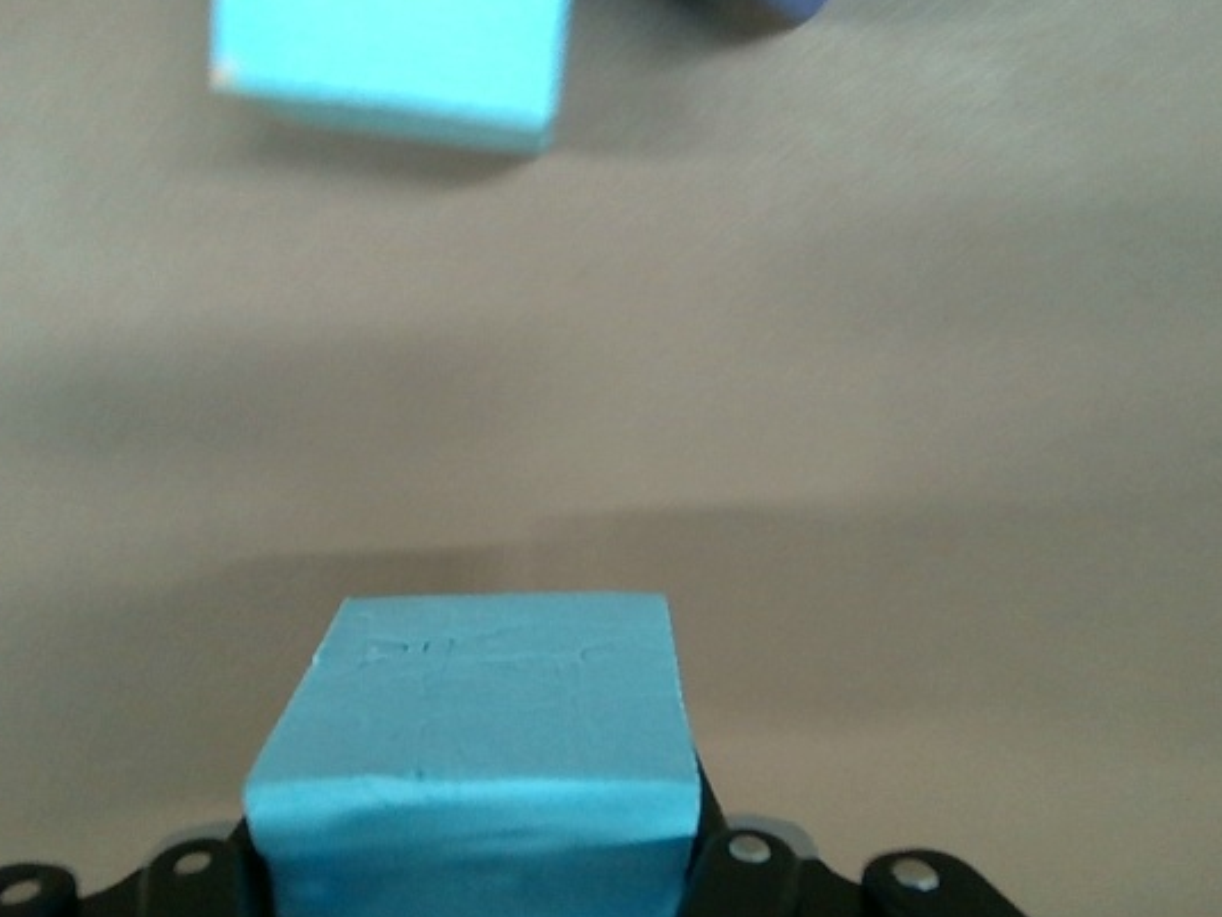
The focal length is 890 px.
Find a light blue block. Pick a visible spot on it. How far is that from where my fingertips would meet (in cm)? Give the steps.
Where the fingertips would meet: at (496, 760), depth ≈ 16.4 cm
Light blue block: at (475, 783), depth ≈ 10.8 cm
Ahead = object depth - fingertip depth = 10.8 - 16.4 = -5.6 cm
Right of the fingertips ≈ 0.1 cm
Down from the fingertips ≈ -1.8 cm
Total distance = √(ahead² + right² + down²) = √((-5.6)² + 0.1² + (-1.8)²) = 5.9 cm
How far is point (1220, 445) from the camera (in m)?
0.231
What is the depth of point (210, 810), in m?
0.256
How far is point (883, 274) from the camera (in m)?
0.221
